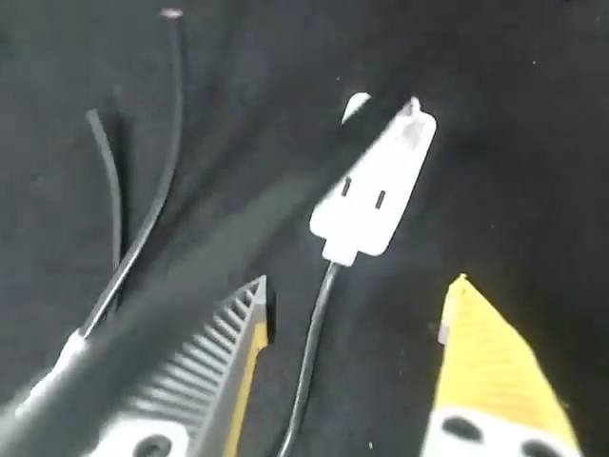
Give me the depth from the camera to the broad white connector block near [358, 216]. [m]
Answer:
0.164
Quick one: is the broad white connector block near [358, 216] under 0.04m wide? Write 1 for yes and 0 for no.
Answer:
1
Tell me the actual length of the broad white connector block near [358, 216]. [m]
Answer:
0.062
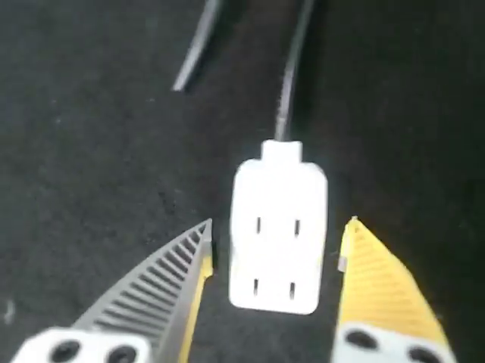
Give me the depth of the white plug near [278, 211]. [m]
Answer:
0.105
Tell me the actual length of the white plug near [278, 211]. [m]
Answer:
0.053
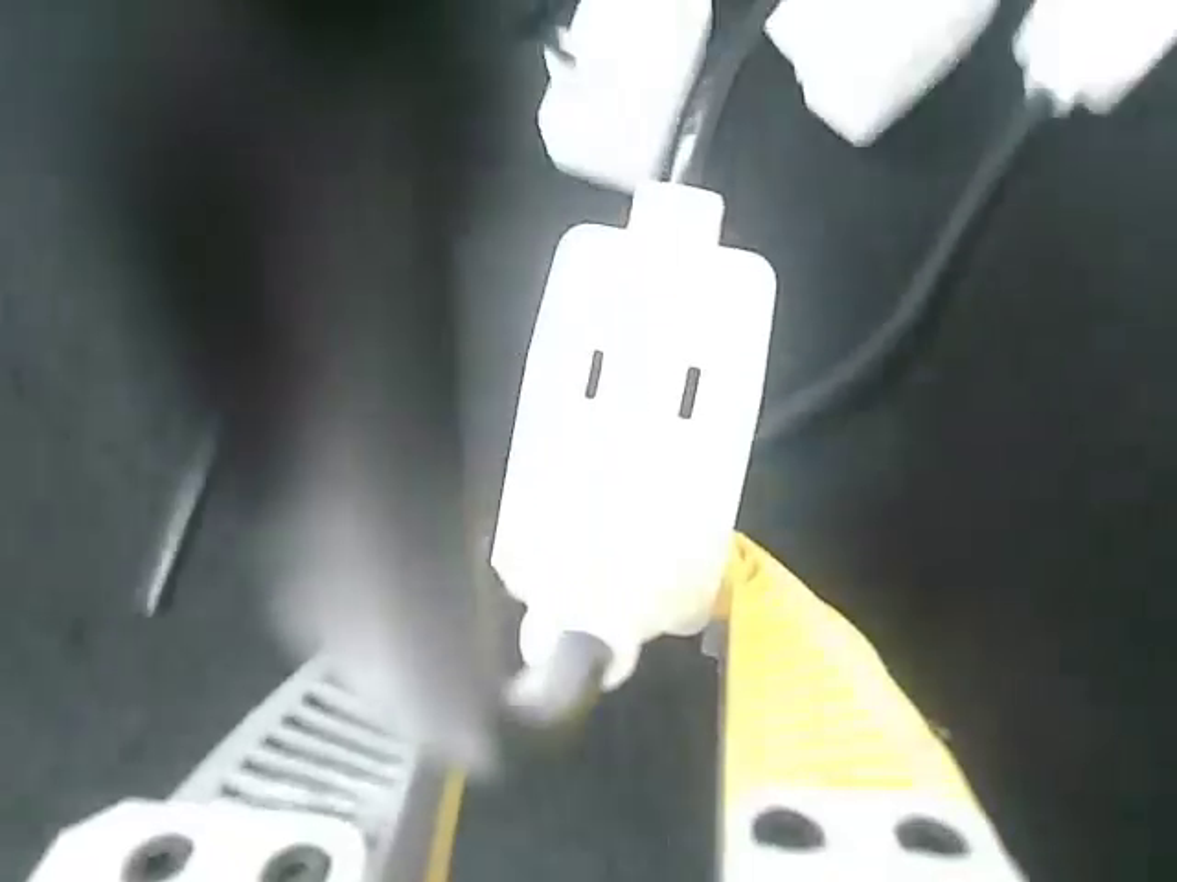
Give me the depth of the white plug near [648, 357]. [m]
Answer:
0.112
